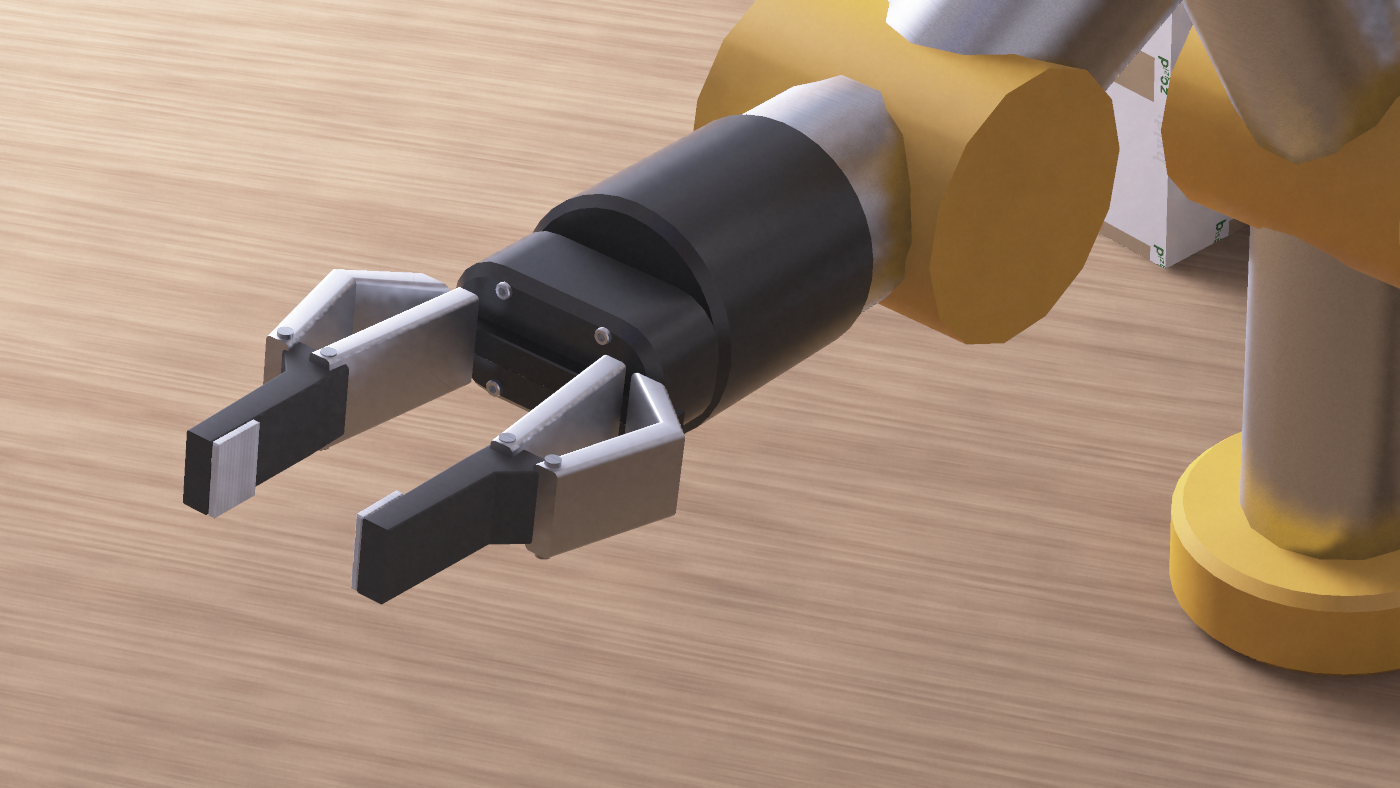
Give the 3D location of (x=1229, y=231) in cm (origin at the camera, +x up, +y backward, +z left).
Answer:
(6.5, -172.7, -21.3)

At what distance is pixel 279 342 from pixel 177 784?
1.191ft

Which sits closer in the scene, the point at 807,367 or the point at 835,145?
the point at 835,145

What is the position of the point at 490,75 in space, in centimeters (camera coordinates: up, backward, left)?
(13.8, -185.8, 9.1)

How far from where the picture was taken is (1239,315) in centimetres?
168.1

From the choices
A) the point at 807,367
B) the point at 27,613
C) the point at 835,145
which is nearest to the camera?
the point at 835,145

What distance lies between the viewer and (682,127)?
181.5 centimetres

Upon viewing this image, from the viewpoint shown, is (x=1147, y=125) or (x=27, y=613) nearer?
(x=27, y=613)

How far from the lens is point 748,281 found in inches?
46.74

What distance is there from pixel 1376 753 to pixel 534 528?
44.8 centimetres

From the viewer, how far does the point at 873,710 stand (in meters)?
1.488

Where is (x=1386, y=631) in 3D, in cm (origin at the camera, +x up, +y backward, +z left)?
(-8.2, -147.8, -23.6)

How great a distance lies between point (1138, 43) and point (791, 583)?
0.329 meters

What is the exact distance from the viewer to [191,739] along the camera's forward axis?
1.489 m

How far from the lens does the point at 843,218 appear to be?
4.010 feet

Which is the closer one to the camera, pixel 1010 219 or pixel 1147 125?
pixel 1010 219

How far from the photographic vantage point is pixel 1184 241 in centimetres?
171.0

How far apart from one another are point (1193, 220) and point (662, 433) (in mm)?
624

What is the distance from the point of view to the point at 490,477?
110.2 centimetres

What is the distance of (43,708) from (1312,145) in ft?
1.588

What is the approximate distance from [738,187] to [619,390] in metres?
0.081

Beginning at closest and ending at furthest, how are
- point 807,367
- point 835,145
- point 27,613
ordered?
1. point 835,145
2. point 27,613
3. point 807,367

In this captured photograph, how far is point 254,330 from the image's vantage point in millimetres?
1700
